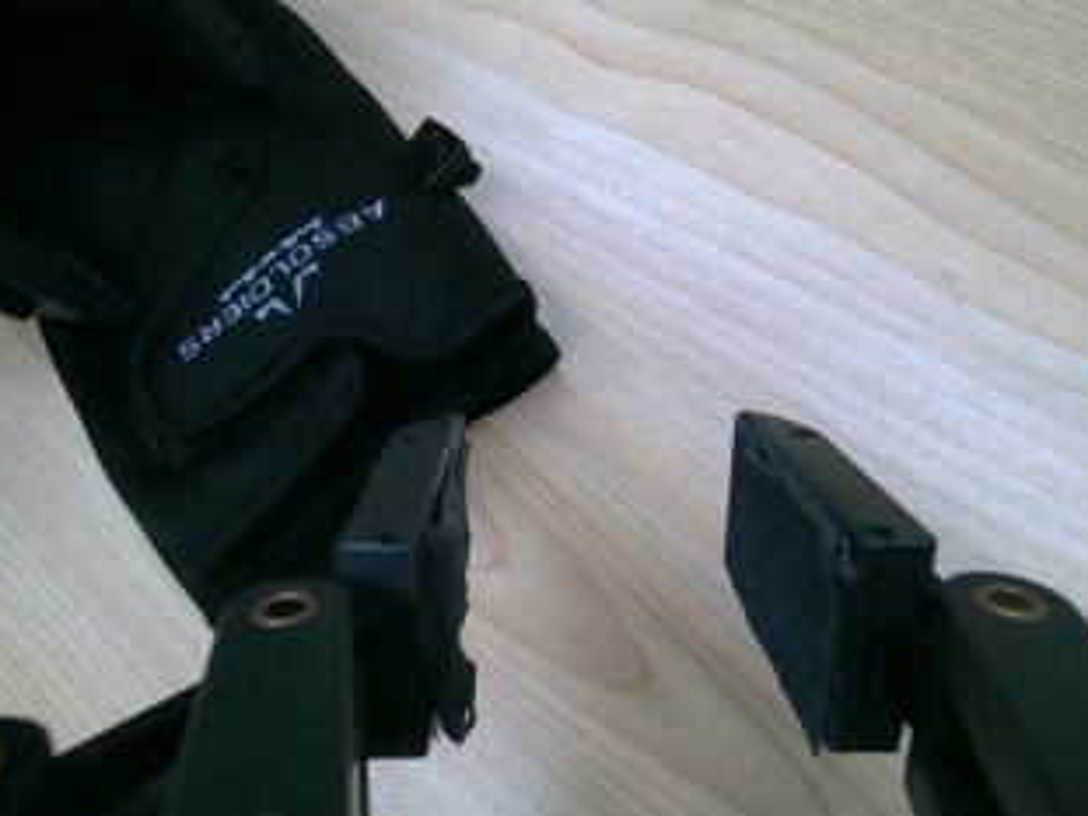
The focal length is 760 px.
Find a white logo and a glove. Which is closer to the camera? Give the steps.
White logo: at (274, 281), depth ≈ 14.6 cm
Glove: at (155, 131), depth ≈ 17.9 cm
Comparison: 14.6 < 17.9
Closer to the camera: white logo
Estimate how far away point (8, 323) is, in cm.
19.3
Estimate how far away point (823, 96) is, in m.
0.176
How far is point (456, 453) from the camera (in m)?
0.095
